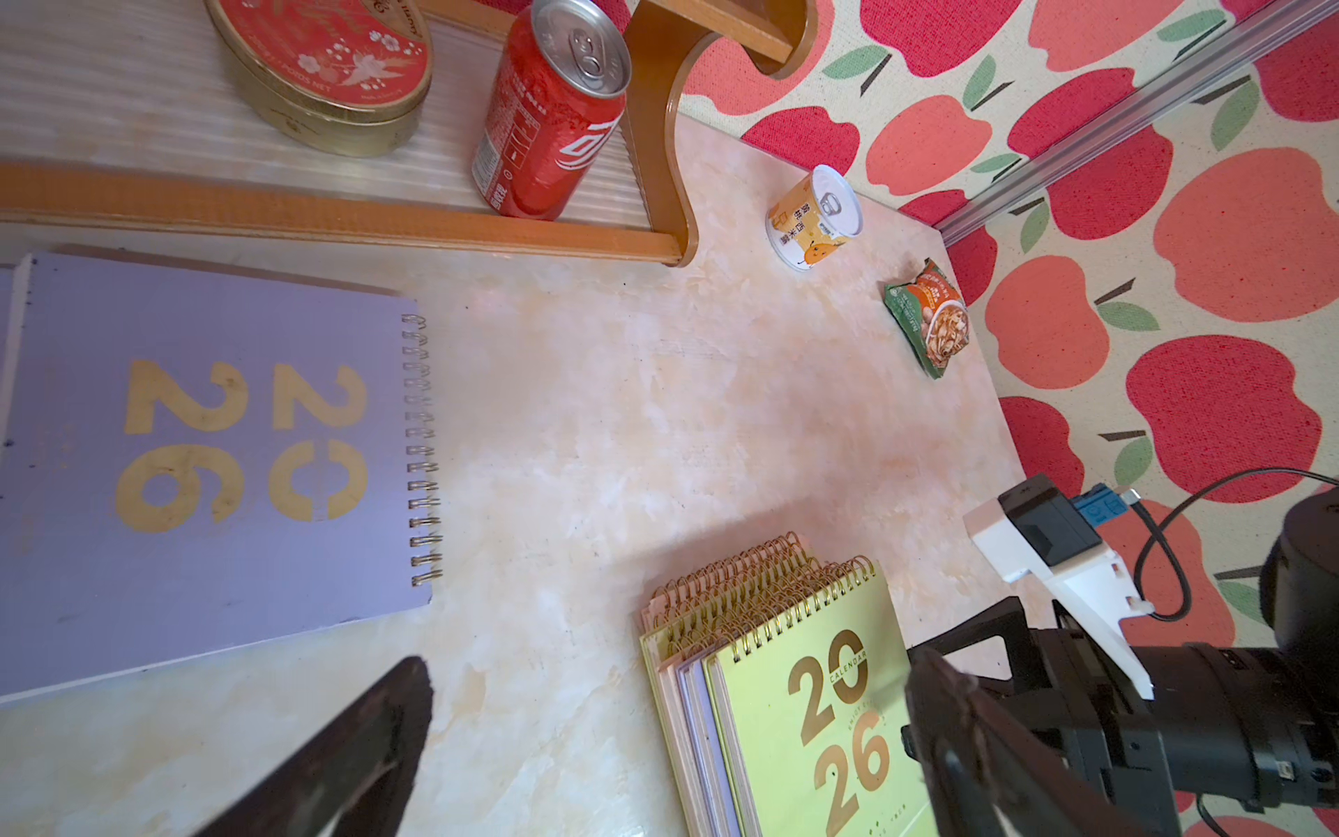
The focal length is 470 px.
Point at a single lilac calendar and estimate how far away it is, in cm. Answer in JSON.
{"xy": [209, 448], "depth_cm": 19.1}
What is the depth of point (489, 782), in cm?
22.0
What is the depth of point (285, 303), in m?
0.220
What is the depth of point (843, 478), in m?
0.430
